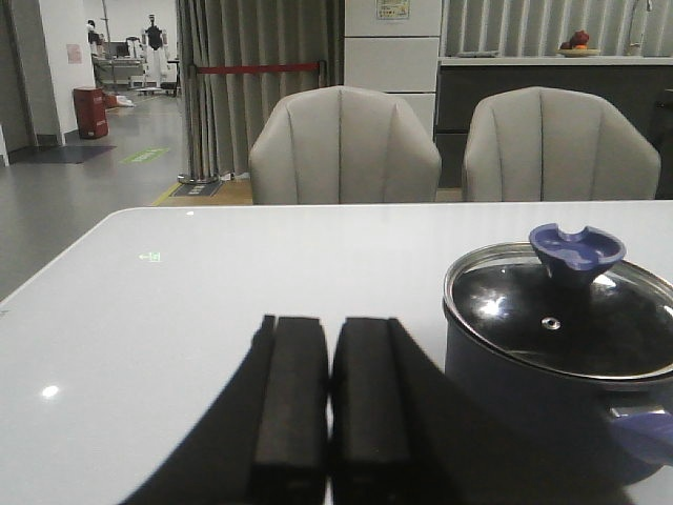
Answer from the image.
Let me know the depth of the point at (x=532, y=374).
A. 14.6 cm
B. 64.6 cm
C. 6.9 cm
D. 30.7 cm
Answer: D
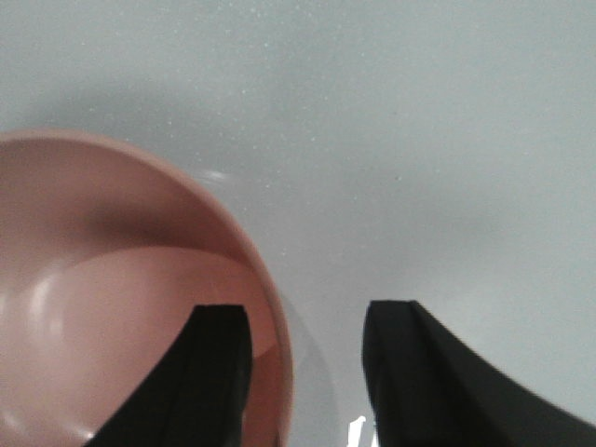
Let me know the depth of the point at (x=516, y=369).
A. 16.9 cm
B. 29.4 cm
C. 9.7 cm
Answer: A
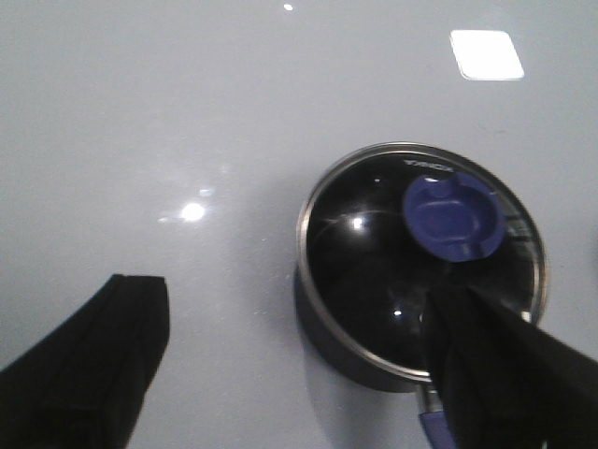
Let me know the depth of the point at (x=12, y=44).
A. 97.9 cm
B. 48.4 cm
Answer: B
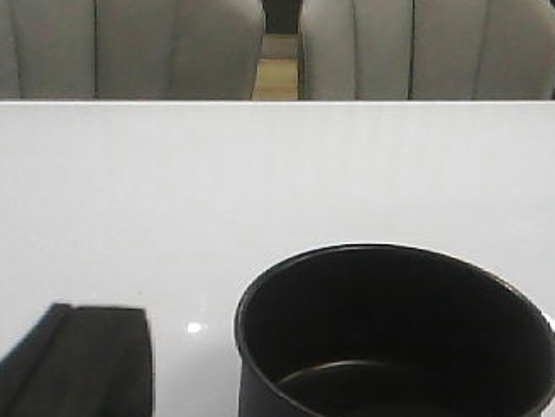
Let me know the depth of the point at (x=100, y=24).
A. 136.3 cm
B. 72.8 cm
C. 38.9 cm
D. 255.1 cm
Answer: A
